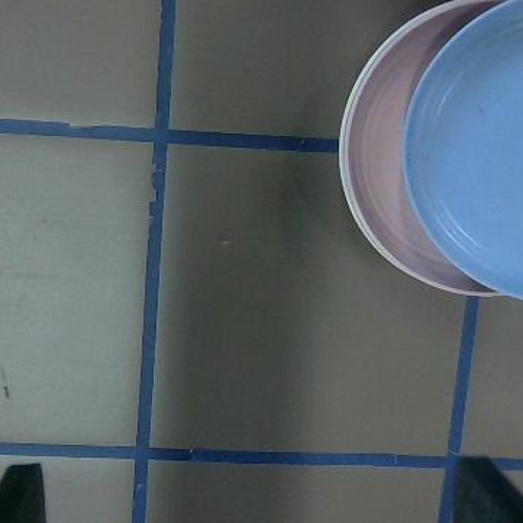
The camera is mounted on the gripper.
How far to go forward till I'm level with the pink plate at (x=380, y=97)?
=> 13 in from the fingertips.
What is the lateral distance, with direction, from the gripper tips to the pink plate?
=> Roughly 5 in right for the pink plate.
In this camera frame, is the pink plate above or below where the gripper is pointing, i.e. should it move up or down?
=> Up, in the image.
